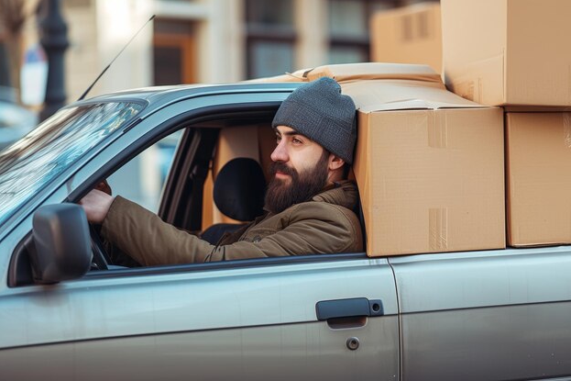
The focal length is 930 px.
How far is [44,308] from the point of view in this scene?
2657 mm

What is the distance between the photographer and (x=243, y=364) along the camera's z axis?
9.23 ft

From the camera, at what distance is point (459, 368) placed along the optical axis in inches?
118

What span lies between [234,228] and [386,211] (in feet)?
3.92

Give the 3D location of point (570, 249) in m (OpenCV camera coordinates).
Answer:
(0.98, 0.20, 3.21)

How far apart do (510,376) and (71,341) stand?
4.64 ft

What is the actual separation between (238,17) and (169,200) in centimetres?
1212

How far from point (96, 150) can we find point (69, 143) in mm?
259

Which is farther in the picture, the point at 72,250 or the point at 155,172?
the point at 155,172

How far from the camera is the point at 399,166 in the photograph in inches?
119

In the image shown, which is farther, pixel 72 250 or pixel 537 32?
pixel 537 32

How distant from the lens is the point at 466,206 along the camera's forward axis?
3095mm

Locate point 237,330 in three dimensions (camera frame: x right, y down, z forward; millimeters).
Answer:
(-144, 420, 2807)

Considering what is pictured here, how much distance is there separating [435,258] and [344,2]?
599 inches

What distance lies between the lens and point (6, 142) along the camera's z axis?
50.8 ft

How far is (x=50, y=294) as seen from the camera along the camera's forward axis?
2.68 metres

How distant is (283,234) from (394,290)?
0.43 meters

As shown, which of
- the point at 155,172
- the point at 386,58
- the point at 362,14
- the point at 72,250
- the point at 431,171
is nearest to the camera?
the point at 72,250

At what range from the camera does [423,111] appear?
10.0 feet

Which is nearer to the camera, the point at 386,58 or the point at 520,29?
the point at 520,29

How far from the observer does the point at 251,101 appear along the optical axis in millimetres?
3160

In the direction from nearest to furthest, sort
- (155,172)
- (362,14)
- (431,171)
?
1. (431,171)
2. (155,172)
3. (362,14)

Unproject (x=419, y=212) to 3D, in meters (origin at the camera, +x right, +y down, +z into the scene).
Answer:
(0.44, 0.07, 3.05)
